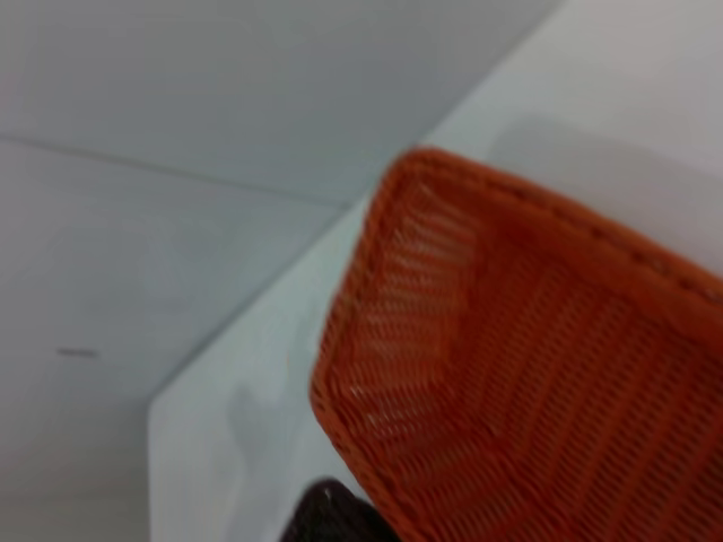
Which one is less deep in the scene, the spot at 429,382 or the spot at 200,465?
The spot at 429,382.
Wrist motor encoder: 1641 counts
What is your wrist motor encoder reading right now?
The wrist motor encoder reads 1641 counts.
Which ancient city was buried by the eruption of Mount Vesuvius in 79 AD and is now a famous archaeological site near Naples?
Pompeii was buried by the eruption of Mount Vesuvius in 79 AD.
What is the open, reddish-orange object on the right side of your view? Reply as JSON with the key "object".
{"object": "basket"}
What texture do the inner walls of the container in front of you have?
They have a woven, ribbed texture.
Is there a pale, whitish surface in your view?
Yes, there is.
